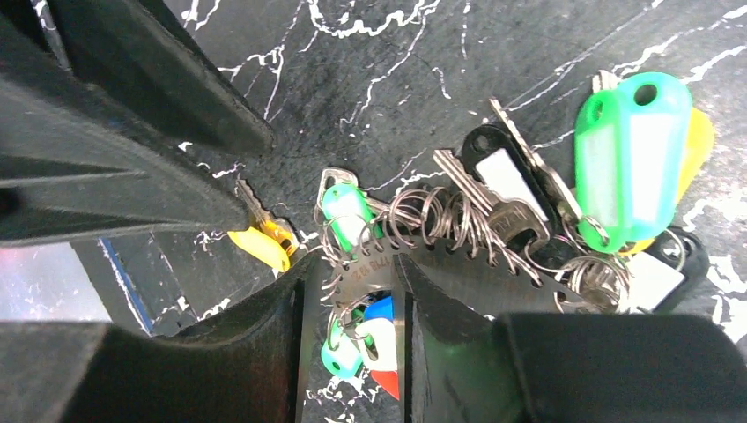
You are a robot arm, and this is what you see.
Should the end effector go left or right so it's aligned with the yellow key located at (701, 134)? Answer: right
